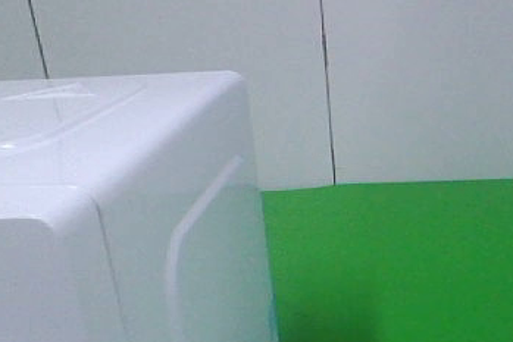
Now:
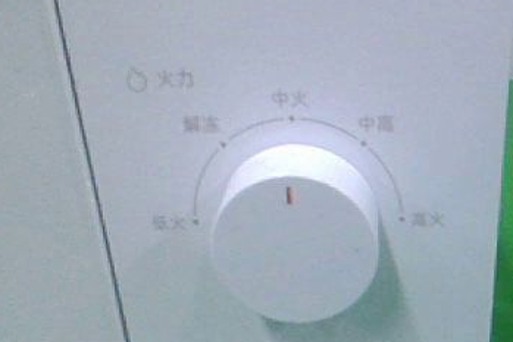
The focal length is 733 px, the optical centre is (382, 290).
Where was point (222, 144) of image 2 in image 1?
out of view
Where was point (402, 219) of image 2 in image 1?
out of view
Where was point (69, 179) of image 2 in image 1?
out of view
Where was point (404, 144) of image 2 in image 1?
out of view
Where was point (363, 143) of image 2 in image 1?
out of view
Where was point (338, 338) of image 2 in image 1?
out of view
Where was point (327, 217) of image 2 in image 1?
out of view
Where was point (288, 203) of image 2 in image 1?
out of view
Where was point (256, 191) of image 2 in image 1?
out of view
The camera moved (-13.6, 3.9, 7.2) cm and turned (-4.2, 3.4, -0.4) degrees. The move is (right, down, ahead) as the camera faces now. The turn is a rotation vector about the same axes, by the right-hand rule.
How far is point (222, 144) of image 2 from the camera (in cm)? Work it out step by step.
Same point in image 1: out of view, so can't triangulate
Depth by eye ≈ 16.2 cm
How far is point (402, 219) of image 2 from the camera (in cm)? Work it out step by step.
Same point in image 1: out of view, so can't triangulate
Depth by eye ≈ 17.2 cm
